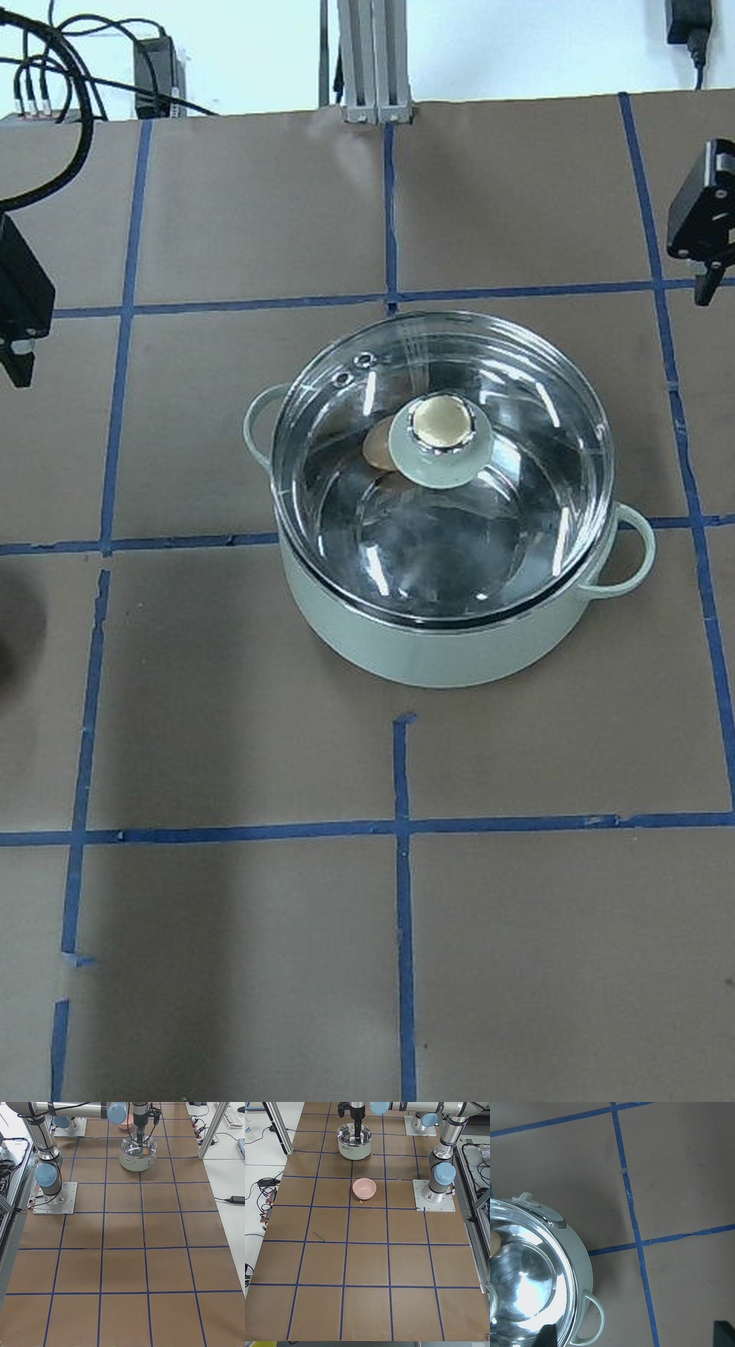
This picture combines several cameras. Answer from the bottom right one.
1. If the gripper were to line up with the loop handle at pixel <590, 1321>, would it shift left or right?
Left
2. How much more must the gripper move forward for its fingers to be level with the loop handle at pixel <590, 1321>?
Approx. 0.284 metres
